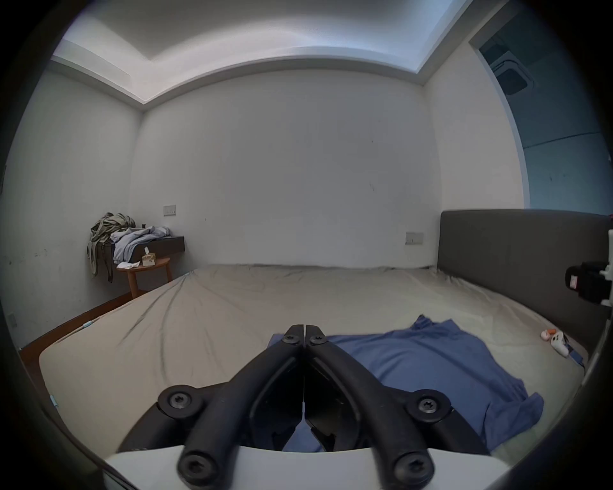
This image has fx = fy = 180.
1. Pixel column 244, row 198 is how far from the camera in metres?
~1.37 meters
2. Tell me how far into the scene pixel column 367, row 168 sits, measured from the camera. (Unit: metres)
~1.30 meters
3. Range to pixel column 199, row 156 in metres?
~1.33 meters
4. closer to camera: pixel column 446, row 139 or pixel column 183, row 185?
pixel column 446, row 139
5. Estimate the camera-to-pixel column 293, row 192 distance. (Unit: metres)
~1.35 meters
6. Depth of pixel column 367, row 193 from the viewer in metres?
~1.32 meters
